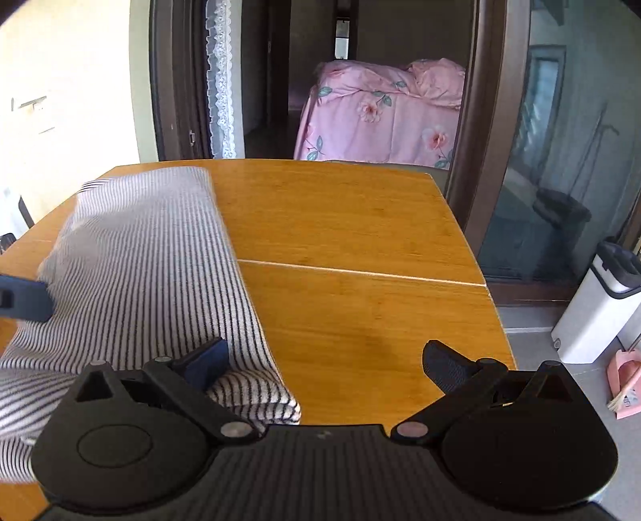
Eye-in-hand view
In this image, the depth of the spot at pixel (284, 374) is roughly 6.3 inches.
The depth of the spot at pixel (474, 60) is 20.4 inches.
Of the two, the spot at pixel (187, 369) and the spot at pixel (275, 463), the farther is the spot at pixel (187, 369).
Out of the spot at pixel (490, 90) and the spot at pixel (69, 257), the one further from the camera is the spot at pixel (490, 90).
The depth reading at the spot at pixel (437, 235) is 11.2 inches.
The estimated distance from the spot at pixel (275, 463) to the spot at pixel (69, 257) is 8.7 inches.
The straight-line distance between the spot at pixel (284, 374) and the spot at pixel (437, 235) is 8.1 inches.
